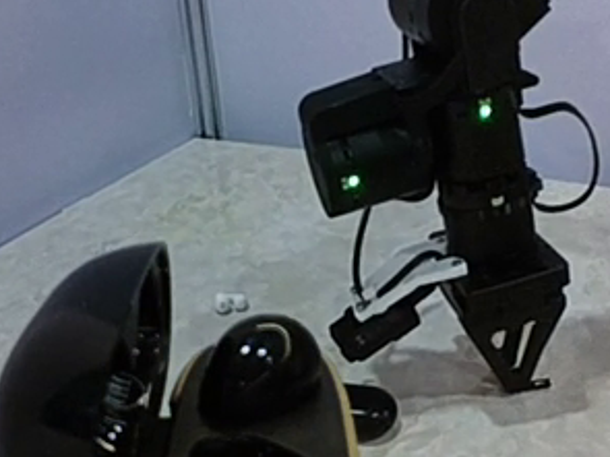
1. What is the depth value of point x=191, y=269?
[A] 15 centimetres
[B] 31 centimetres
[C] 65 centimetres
C
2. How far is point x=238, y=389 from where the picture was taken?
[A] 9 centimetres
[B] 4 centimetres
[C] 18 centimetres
A
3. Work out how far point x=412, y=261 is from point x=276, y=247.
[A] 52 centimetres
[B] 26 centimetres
B
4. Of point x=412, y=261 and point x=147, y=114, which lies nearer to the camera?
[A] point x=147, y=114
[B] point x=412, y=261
B
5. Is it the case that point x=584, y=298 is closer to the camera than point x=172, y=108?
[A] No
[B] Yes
B
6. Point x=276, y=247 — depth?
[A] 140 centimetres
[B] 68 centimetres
B
